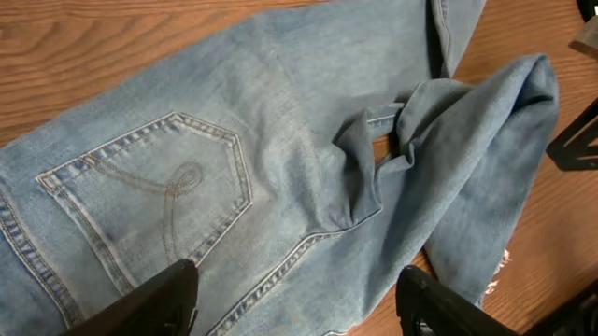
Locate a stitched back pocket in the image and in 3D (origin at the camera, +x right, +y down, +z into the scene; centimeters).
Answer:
[160,187], at (-12.7, 1.6, 27.1)

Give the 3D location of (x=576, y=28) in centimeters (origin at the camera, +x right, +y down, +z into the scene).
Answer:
(48.4, -24.8, 53.0)

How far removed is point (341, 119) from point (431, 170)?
11.2 centimetres

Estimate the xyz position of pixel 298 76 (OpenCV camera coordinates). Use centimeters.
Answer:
(-0.4, -10.2, 33.0)

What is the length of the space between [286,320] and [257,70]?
0.838 ft

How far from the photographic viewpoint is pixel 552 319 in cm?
43.8

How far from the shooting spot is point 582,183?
0.497 m

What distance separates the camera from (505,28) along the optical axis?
463 mm

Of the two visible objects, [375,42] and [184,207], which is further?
[375,42]

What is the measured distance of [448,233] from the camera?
35.5 centimetres

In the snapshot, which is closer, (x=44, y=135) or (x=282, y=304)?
(x=44, y=135)

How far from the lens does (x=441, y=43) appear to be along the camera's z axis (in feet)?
1.329

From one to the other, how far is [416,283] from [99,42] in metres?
0.313

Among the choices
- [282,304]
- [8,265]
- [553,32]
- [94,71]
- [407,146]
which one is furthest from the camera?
[553,32]

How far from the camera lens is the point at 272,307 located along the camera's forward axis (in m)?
0.297

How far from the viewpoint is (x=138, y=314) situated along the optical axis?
6.2 cm

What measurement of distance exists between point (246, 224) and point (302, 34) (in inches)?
8.50

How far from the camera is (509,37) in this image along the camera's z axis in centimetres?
46.5
